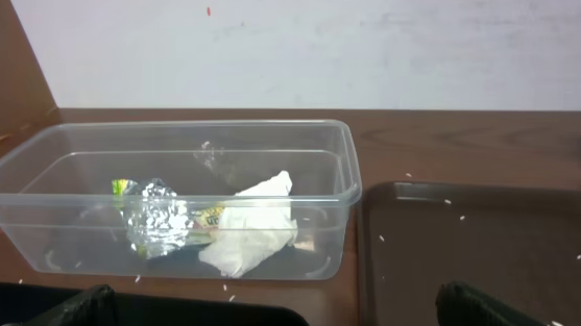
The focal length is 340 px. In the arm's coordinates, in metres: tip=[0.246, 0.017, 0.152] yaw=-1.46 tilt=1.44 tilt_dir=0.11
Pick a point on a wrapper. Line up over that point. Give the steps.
Wrapper: pixel (155, 218)
Going straight down, the gripper lands: below the picture
Offset right in the picture ≈ -0.095 m
Offset up in the picture ≈ 0.139 m
Picture right, in the arm's axes = (cos(yaw), sin(yaw)) = (cos(-1.46), sin(-1.46)) = (0.111, -0.994)
Picture up, in the arm's axes = (-sin(yaw), cos(yaw)) = (0.994, 0.111)
Move = offset right × picture right + offset up × picture up = -0.095 × (0.111, -0.994) + 0.139 × (0.994, 0.111) = (0.128, 0.110) m
New position = tip + move = (0.246, 0.017) + (0.128, 0.110) = (0.374, 0.127) m
Length of the move = √(0.128² + 0.110²) = 0.169 m
Lined up before the move (within 0.02 m)? 0.169 ≥ 0.02, so no
